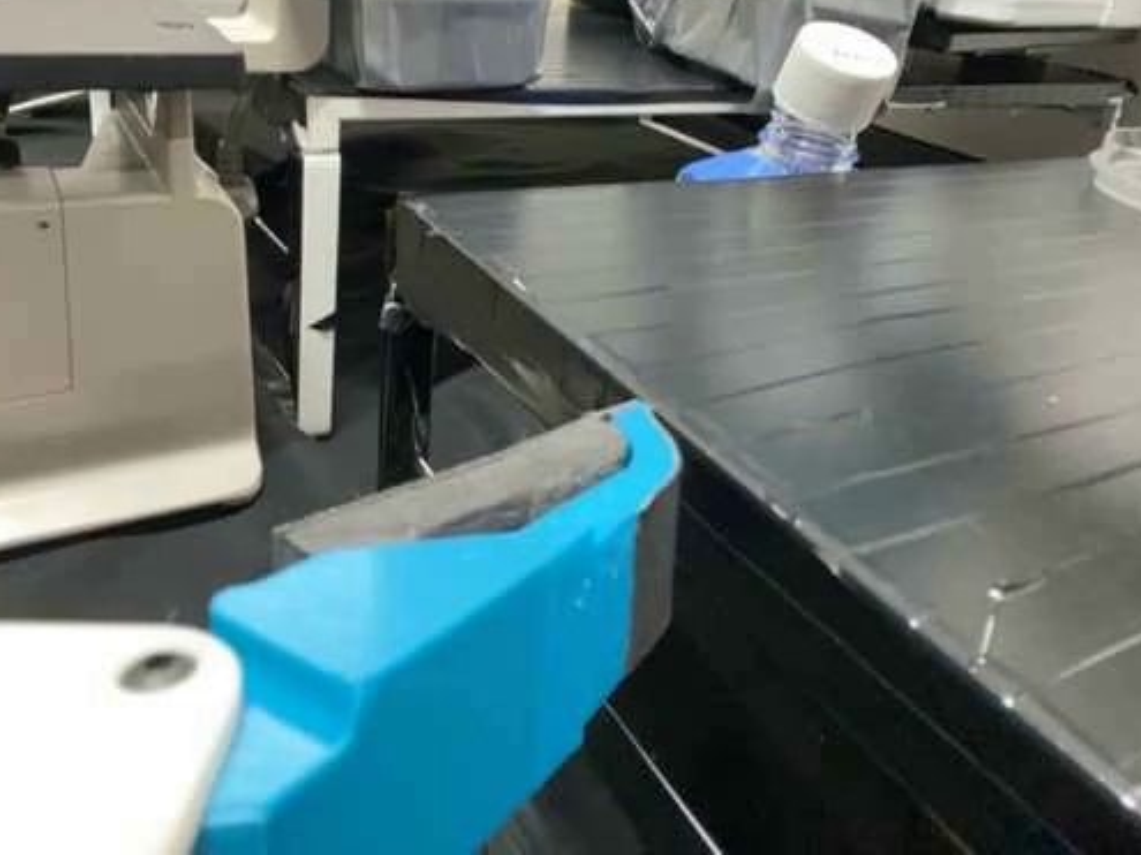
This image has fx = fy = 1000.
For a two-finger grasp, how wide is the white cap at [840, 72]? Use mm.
My estimate is 38 mm.
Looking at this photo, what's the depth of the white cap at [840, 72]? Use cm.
Roughly 37.2 cm from the viewpoint.
